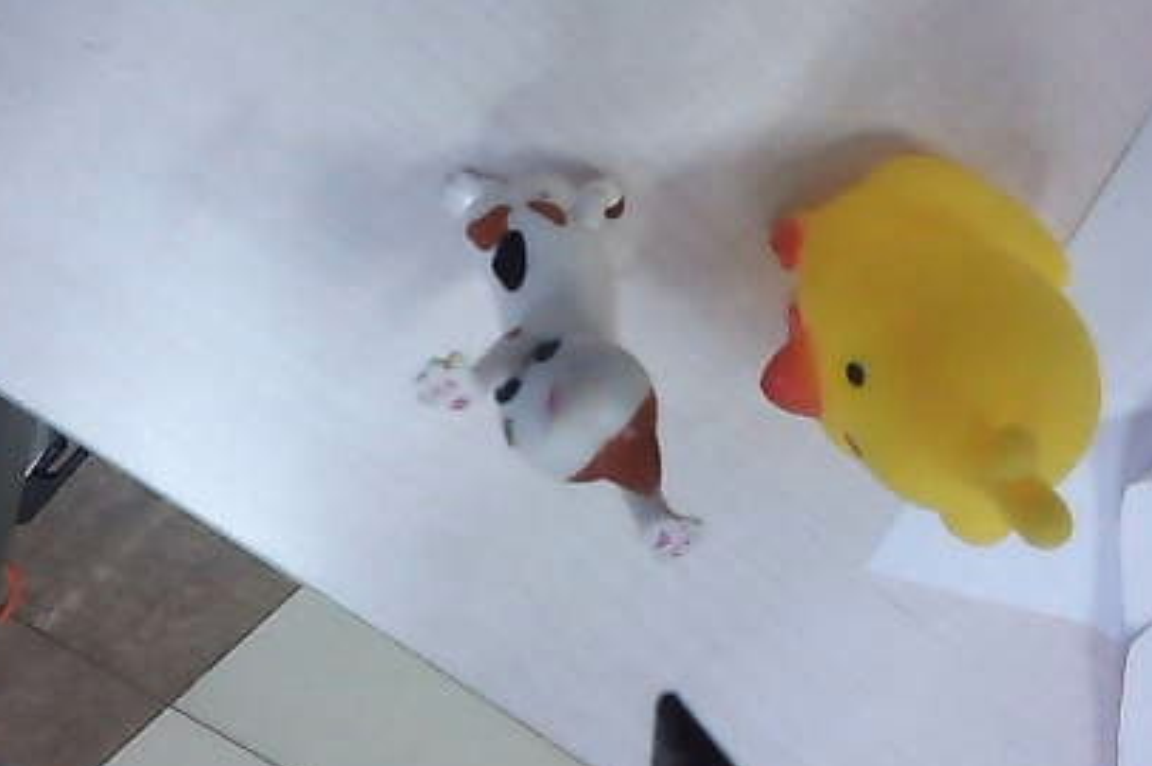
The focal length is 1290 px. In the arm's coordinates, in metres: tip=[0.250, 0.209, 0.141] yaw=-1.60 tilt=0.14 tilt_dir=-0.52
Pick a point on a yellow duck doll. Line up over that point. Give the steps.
Yellow duck doll: pixel (943, 361)
Where the gripper would land: (341, 160)
Gap right in the image ≈ 0.076 m
Gap up in the image ≈ -0.011 m
Image right, in the arm's axes = (cos(yaw), sin(yaw)) = (cos(-1.60), sin(-1.60)) = (-0.029, -1.000)
Image up, in the arm's axes = (-sin(yaw), cos(yaw)) = (1.000, -0.029)
Move = gap right * image right + gap up * image up = 0.076 * (-0.029, -1.000) + (-0.011) * (1.000, -0.029) = (-0.013, -0.076) m
Goal = tip + move = (0.250, 0.209) + (-0.013, -0.076) = (0.237, 0.133) m
Length of the move = sqrt((-0.013)^2 + (-0.076)^2) = 0.077 m
Lined up before the move (within 0.02 m)? 0.077 >= 0.02, so no
